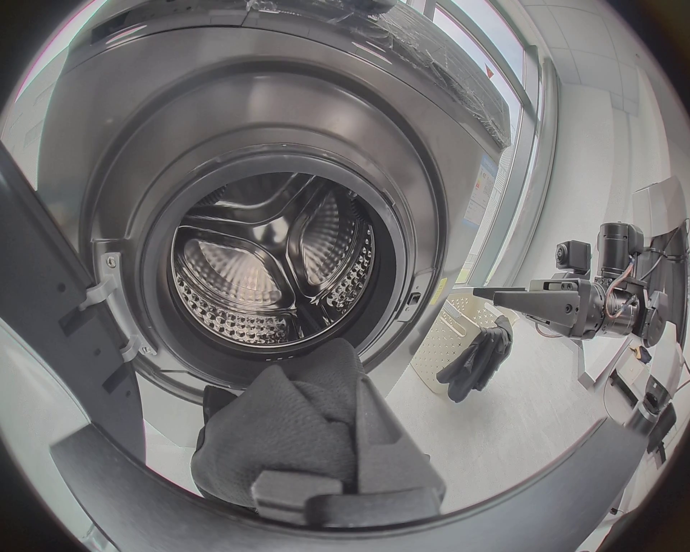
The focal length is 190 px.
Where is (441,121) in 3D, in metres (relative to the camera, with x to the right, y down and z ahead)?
(0.106, -0.169, 0.153)

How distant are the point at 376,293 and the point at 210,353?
0.267 meters

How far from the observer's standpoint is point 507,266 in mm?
1521

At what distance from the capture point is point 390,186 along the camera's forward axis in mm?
181

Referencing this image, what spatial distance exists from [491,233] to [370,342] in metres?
1.877

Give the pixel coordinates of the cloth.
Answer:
[288,424]

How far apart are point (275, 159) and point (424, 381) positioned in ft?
2.763

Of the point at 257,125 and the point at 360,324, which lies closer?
the point at 257,125

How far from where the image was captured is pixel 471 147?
0.608 ft

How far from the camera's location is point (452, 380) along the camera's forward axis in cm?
50.6

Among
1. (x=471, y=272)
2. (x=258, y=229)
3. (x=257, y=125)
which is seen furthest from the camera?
(x=471, y=272)

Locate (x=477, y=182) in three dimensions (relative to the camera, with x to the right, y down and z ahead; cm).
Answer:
(19.6, -13.7, 22.1)

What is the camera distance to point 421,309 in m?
0.318

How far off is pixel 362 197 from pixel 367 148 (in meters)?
0.049

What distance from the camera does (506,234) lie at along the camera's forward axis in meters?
1.430

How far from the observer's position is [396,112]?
0.448 feet

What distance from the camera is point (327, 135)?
13.4 centimetres
